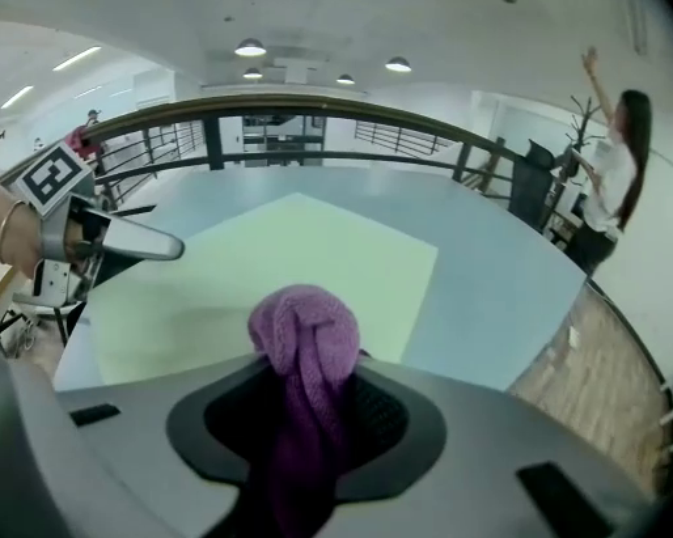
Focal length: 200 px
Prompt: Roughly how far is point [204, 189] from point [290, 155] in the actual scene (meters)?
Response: Roughly 0.43 meters.

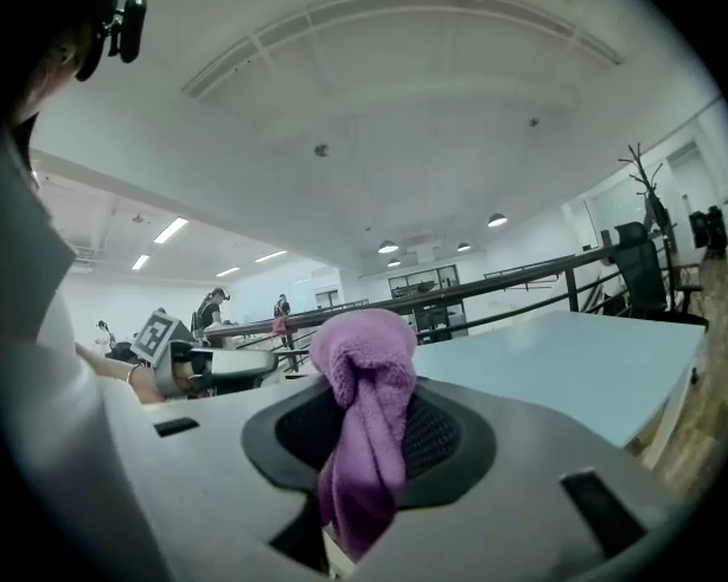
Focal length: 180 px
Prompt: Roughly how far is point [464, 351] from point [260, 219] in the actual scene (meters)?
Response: Roughly 2.74 meters.

